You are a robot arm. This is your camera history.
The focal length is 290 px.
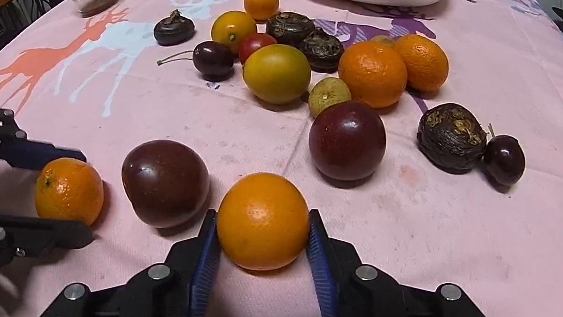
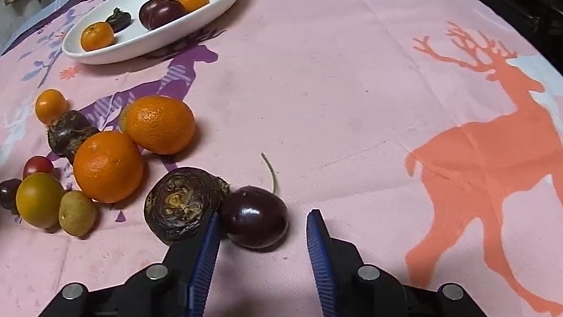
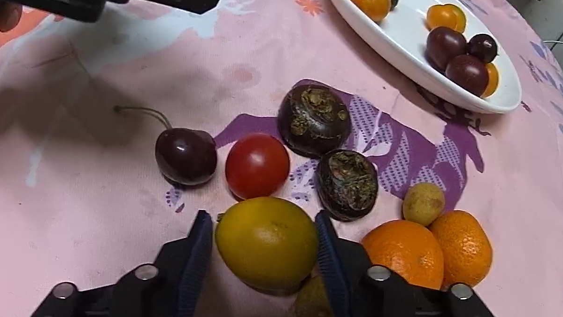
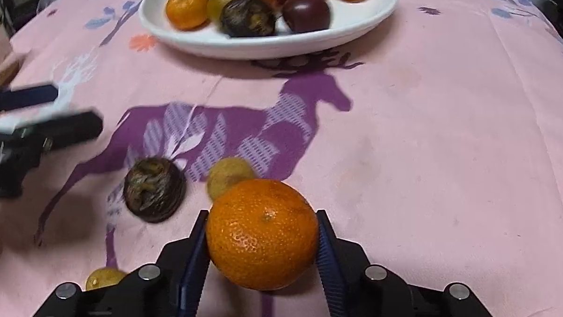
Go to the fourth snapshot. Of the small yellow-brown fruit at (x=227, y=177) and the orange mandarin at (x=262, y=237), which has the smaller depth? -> orange mandarin
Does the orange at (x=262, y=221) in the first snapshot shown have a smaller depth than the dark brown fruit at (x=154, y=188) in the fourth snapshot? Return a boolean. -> True
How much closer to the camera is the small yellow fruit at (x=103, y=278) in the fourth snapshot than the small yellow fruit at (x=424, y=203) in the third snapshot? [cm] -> 3.0
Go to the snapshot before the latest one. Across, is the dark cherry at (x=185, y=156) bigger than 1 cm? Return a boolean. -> True
